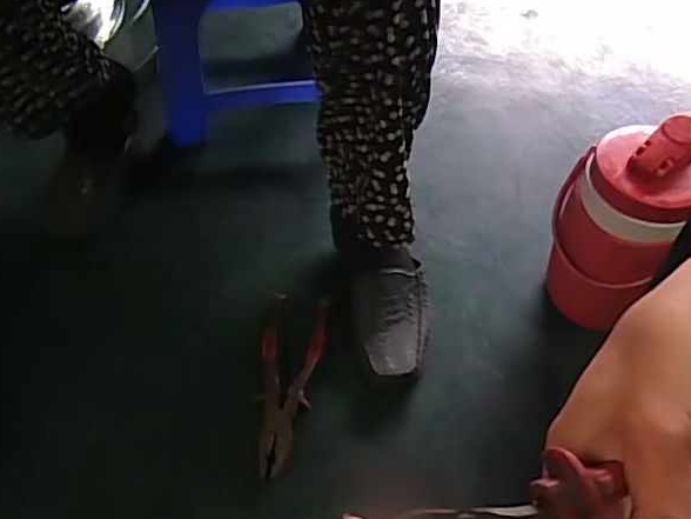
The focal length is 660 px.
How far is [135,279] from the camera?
767 millimetres

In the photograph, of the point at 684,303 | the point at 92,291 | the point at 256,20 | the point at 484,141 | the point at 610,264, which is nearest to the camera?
the point at 684,303

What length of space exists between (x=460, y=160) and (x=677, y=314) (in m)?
0.661

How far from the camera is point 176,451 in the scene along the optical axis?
0.637 meters

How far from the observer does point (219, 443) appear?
64.0 centimetres

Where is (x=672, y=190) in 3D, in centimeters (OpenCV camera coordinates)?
(28.2, -6.0, 55.5)

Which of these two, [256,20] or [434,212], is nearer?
[434,212]

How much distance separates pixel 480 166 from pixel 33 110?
0.535m

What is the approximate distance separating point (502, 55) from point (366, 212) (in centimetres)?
52.9

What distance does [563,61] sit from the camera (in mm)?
997

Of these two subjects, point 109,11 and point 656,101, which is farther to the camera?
point 109,11

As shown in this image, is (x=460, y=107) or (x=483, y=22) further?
(x=483, y=22)

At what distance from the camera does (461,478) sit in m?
0.616

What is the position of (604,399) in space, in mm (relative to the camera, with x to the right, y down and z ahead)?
(93, 50, 233)

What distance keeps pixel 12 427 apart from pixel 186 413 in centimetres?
15.9

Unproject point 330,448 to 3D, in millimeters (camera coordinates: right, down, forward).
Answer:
(-13, 178, 625)

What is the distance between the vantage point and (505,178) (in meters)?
0.859

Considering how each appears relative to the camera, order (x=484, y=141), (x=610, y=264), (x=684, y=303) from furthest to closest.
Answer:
(x=484, y=141)
(x=610, y=264)
(x=684, y=303)

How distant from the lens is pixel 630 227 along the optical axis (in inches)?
23.01

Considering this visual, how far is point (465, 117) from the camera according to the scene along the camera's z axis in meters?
0.930

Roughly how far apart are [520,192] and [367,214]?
30.4 centimetres

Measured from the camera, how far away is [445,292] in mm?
740

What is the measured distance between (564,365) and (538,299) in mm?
83
